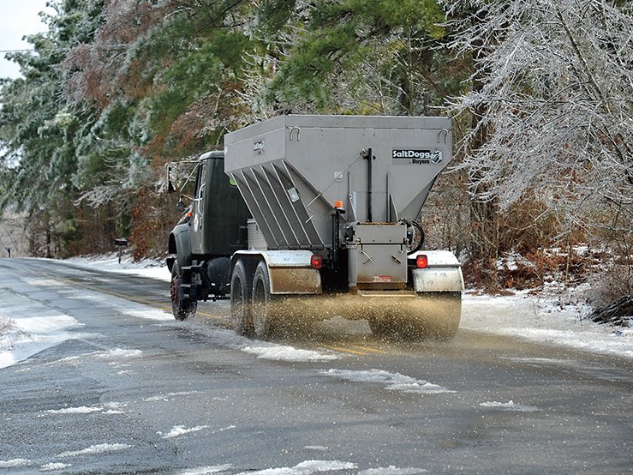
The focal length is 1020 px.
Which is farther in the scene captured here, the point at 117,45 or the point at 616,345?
the point at 117,45

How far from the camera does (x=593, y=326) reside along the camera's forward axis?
616 inches

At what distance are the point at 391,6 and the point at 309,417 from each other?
15.1 metres

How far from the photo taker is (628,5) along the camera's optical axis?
16.7 metres

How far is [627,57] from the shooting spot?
14070 mm

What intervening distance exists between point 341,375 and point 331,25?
1456cm

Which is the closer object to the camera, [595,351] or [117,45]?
[595,351]

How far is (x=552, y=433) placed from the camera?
284 inches

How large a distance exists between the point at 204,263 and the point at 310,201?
427 cm

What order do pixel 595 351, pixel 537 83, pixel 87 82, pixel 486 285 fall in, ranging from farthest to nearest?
pixel 87 82
pixel 486 285
pixel 537 83
pixel 595 351

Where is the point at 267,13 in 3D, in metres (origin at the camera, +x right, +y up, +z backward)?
(-1.24, 5.71, -26.09)

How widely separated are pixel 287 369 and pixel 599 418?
4.10 metres

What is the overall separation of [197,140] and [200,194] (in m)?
17.5

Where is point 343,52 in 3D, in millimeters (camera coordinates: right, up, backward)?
(617, 4153, -23036)

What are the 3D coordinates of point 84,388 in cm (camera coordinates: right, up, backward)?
(-233, -152, -1024)

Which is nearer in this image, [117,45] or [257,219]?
[257,219]

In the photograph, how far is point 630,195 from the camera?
15.0m

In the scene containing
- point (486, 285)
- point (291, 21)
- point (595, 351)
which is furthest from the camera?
point (291, 21)

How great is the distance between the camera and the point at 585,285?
19052 mm

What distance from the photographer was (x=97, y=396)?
9.65 m

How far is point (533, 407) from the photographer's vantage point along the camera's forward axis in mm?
8294

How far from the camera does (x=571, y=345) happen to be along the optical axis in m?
13.2

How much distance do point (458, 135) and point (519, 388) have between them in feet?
47.4
